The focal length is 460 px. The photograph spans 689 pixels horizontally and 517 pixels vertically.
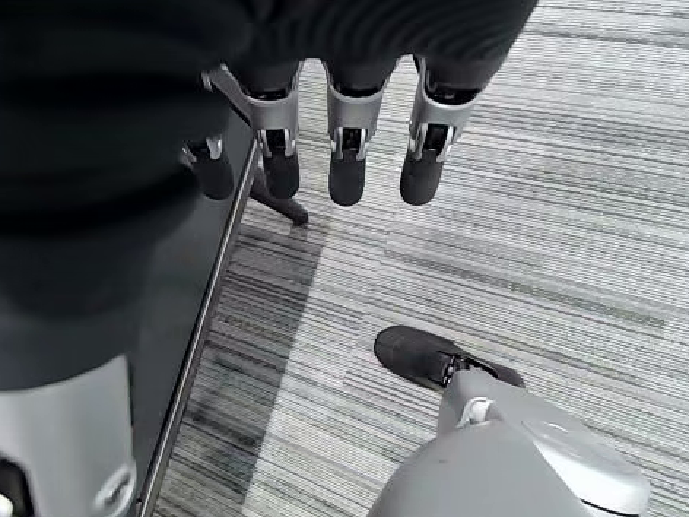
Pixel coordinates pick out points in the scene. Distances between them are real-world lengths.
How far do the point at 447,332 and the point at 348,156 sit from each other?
0.442 meters

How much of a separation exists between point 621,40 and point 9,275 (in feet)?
2.278

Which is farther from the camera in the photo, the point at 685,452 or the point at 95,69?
the point at 685,452

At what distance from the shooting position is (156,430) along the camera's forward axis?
0.390m

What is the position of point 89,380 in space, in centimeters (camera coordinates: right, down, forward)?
(-4.1, 2.0, 7.1)

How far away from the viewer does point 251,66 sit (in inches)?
3.58

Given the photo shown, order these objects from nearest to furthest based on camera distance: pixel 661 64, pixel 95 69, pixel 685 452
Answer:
pixel 95 69
pixel 685 452
pixel 661 64

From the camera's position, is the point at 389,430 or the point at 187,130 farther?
the point at 389,430

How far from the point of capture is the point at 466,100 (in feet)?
0.438

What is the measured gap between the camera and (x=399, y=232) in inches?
24.29

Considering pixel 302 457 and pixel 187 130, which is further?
pixel 302 457

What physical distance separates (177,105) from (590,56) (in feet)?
2.137

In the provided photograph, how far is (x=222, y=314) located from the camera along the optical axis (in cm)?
66.6

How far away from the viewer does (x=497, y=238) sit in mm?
582

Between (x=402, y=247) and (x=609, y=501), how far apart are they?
415mm

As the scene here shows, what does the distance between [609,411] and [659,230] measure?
209mm

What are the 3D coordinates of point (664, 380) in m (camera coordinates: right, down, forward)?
(0.347, 0.134, 0.515)

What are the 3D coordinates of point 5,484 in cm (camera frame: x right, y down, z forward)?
(-5.5, 3.7, 6.9)

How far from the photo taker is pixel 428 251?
0.601m

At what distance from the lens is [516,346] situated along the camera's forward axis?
554 millimetres

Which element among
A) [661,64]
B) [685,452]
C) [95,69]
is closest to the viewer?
[95,69]

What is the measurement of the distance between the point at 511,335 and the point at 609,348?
0.101 meters

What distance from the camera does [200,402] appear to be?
0.648 metres
